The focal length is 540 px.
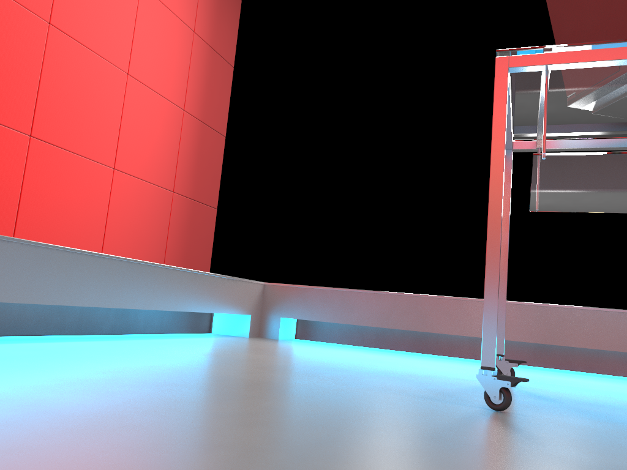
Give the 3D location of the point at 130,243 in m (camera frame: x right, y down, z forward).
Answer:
(-0.96, 0.05, 2.84)

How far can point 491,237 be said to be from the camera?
1.02 meters

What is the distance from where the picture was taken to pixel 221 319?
8.08 feet

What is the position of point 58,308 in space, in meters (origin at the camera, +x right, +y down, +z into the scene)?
(-0.78, 0.23, 1.66)

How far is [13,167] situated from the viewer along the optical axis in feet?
7.15

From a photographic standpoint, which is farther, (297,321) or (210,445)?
(297,321)

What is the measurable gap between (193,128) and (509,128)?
2.34m

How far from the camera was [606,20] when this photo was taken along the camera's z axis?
117 cm

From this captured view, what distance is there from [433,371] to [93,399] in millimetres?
1099

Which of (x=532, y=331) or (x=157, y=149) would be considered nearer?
(x=532, y=331)

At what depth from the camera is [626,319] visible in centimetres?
199

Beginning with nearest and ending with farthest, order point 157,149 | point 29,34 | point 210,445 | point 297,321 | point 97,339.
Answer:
1. point 210,445
2. point 97,339
3. point 29,34
4. point 297,321
5. point 157,149

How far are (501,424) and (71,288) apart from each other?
44.3 inches

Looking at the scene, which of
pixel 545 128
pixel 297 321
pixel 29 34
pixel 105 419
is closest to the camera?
pixel 105 419

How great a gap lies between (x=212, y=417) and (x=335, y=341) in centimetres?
190

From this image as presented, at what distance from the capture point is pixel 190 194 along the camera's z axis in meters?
3.33

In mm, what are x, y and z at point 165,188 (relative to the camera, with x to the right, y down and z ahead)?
(-847, -264, 3097)

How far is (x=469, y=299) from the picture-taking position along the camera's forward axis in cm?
219

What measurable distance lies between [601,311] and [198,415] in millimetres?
1793

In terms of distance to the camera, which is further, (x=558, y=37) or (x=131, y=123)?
(x=131, y=123)

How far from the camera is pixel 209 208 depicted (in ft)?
11.6

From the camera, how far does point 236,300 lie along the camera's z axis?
2.28m

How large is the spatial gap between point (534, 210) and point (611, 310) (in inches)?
31.2
